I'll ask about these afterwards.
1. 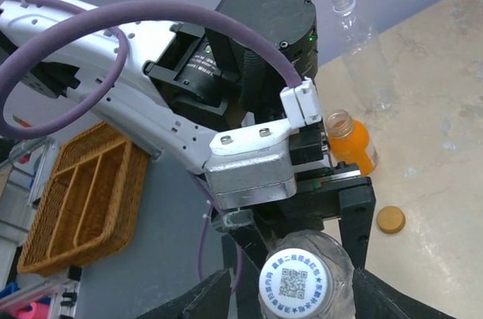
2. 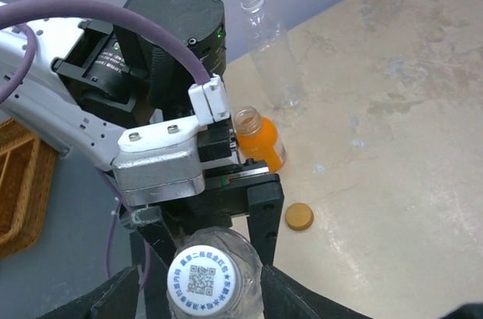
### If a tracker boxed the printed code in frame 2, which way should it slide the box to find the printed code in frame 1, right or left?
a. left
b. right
b.

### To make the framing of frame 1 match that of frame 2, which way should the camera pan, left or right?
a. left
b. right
b.

